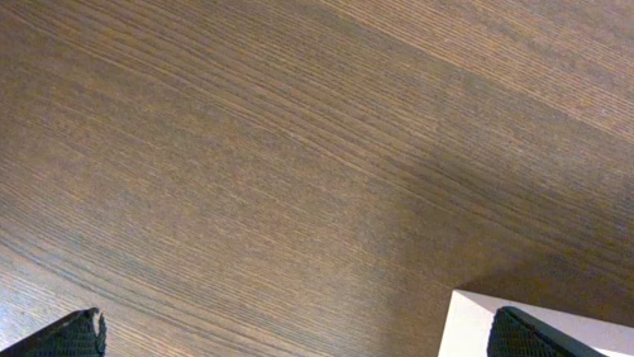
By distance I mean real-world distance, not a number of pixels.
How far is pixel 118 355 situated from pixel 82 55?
229 mm

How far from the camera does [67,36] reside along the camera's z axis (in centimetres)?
30.6

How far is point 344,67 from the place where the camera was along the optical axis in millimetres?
316

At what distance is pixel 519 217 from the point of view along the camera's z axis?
12.54 inches

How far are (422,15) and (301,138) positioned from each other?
133 millimetres

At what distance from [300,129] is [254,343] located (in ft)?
0.540

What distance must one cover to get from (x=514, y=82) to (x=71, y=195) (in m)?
0.349

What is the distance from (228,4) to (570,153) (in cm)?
28.6

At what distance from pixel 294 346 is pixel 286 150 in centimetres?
14.8

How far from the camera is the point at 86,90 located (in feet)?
1.000

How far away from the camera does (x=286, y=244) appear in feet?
1.011

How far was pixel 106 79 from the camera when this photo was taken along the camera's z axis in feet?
1.003

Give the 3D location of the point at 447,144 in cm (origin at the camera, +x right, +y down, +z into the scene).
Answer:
(9.9, -2.5, 31.8)

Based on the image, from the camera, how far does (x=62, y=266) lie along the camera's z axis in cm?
29.8

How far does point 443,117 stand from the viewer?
0.318 m

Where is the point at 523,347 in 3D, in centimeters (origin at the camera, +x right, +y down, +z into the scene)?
(4.1, 3.4, 8.3)

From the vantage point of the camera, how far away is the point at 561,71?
32.5 centimetres

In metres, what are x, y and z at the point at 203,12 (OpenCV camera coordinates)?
(-0.087, -0.127, 0.312)
